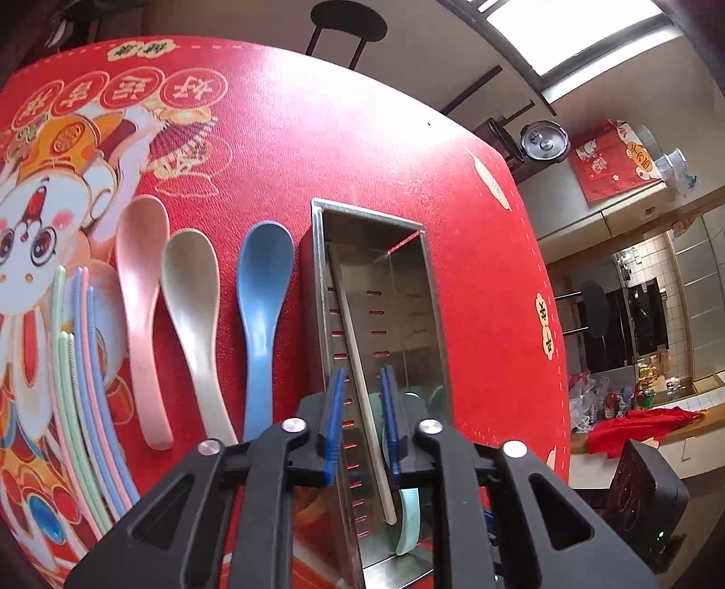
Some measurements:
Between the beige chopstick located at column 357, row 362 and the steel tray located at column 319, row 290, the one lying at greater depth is the beige chopstick.
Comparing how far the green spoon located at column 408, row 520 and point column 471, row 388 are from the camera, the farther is point column 471, row 388.
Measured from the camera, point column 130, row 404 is 112 mm away.
